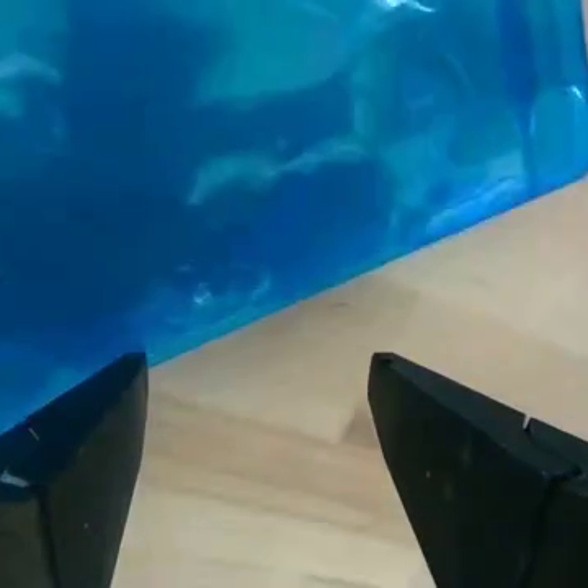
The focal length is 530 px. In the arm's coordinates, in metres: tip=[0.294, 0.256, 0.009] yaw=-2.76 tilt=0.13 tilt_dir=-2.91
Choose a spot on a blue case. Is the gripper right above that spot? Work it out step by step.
Blue case: pixel (144, 182)
Where the gripper would land: (257, 347)
Gap right in the image ≈ -0.024 m
Gap up in the image ≈ 0.040 m
Image right, in the arm's axes = (cos(yaw), sin(yaw)) = (cos(-2.76), sin(-2.76)) = (-0.928, -0.372)
Image up, in the arm's axes = (-sin(yaw), cos(yaw)) = (0.372, -0.928)
Move = gap right × image right + gap up × image up = -0.024 × (-0.928, -0.372) + 0.040 × (0.372, -0.928) = (0.037, -0.028) m
Target = tip + move = (0.294, 0.256) + (0.037, -0.028) = (0.331, 0.228) m
Length of the move = √(0.037² + (-0.028)²) = 0.046 m
Lined up (within 0.02 m)? 0.046 ≥ 0.02, so no
